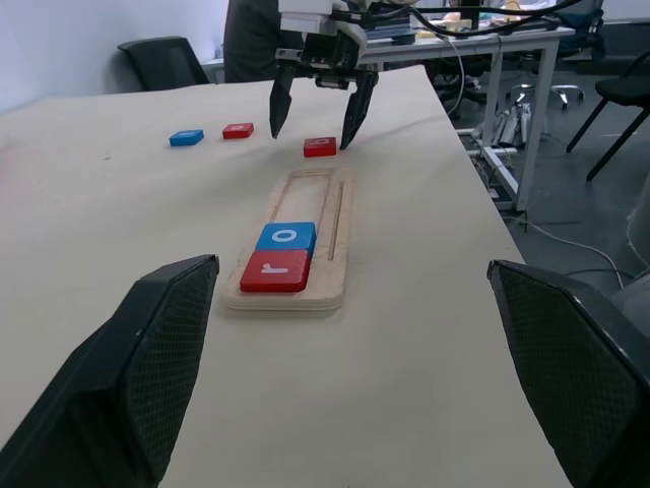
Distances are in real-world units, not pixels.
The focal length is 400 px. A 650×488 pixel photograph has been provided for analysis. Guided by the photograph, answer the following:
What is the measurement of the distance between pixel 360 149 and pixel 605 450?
1.060ft

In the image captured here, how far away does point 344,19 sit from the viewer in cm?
31.6

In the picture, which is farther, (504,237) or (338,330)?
(504,237)

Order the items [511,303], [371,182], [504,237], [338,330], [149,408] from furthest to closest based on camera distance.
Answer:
[371,182] → [504,237] → [338,330] → [511,303] → [149,408]

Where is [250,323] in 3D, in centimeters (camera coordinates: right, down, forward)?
(-3.4, 3.5, 18.2)

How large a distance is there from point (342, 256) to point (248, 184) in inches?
5.66

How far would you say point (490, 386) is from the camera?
0.421 ft

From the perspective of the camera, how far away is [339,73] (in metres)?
0.35

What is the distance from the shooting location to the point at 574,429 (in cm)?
6.8

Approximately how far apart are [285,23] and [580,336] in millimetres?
329

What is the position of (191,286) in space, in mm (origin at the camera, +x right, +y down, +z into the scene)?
(-28, 8, 83)

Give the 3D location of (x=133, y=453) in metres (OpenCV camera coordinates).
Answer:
(-0.030, 0.032, 0.061)

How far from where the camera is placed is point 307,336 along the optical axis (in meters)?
0.17

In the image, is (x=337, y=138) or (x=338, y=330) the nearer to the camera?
(x=338, y=330)

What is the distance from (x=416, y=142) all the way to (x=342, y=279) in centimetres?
21.6

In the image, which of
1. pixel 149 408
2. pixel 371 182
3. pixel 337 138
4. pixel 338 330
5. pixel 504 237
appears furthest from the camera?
pixel 337 138

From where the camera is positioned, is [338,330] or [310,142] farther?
[310,142]

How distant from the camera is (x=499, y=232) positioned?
0.745 feet

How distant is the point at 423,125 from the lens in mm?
404

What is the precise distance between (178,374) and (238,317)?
4.46 inches

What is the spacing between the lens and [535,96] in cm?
147.1

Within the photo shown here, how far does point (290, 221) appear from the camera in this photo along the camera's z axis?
9.90 inches

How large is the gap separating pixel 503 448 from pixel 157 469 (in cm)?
8.6
